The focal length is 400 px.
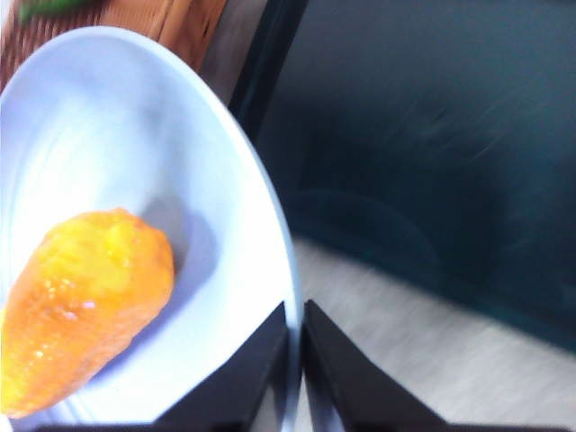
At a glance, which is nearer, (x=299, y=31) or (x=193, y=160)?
(x=193, y=160)

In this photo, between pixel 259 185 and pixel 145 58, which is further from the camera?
pixel 145 58

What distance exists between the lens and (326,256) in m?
0.233

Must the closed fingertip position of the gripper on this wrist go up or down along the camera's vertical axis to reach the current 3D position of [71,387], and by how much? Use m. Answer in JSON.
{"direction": "down", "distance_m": 0.034}

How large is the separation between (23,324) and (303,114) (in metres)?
0.182

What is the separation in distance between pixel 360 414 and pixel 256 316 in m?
0.071

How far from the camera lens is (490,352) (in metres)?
0.186

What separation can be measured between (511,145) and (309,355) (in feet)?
0.505

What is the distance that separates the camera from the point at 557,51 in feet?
0.622

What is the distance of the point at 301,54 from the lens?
26.3cm

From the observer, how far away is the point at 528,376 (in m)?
0.178

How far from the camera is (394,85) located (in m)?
0.228

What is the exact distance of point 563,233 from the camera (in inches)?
7.04

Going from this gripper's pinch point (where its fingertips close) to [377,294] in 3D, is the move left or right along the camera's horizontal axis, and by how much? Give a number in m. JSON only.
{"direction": "right", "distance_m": 0.043}

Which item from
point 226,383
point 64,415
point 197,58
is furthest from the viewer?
point 197,58

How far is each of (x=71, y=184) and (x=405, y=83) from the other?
0.586 ft

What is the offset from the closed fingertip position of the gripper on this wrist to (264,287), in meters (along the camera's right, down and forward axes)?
(-0.011, -0.006, 0.009)

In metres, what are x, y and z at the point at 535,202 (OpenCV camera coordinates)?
(0.110, -0.005, 0.186)

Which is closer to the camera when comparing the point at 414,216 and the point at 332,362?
the point at 332,362

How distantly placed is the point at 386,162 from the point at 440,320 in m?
0.087

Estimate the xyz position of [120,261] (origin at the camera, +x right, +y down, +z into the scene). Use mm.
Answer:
(-60, 16, 139)

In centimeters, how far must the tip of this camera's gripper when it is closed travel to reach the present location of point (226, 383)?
4.9

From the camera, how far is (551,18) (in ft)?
0.632

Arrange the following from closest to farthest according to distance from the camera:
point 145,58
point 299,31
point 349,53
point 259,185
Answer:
point 259,185 → point 145,58 → point 349,53 → point 299,31

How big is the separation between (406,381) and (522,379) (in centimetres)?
5.1

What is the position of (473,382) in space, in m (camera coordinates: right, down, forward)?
(0.082, 0.077, 0.187)

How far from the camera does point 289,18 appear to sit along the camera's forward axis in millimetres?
273
